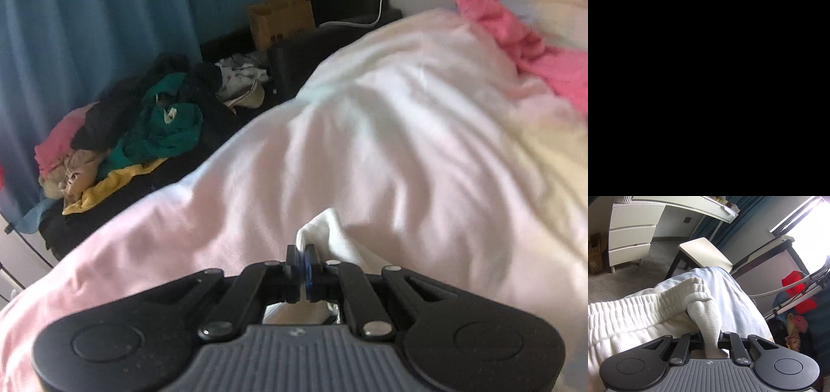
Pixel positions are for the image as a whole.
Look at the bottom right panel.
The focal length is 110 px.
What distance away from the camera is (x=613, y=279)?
2.295 feet

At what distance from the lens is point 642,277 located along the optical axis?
883 mm

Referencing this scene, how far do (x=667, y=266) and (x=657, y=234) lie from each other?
0.48 meters

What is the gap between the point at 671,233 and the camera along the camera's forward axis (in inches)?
48.07

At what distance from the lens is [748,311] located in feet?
1.01

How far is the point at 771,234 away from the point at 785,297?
2.793ft

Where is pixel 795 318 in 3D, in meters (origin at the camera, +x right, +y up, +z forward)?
(0.893, -0.176, 0.921)

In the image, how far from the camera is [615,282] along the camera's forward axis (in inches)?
27.53

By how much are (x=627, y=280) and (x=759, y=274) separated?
4.809 ft

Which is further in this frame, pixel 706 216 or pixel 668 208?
pixel 706 216

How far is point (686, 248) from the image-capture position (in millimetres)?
711

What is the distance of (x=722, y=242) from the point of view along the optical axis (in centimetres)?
132.7

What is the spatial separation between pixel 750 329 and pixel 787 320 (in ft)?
3.18

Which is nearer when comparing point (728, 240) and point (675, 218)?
point (675, 218)

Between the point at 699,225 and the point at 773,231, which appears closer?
the point at 773,231

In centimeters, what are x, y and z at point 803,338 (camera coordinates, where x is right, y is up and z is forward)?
(96.7, -38.6, 81.7)

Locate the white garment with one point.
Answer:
(648, 313)

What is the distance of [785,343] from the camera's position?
795mm
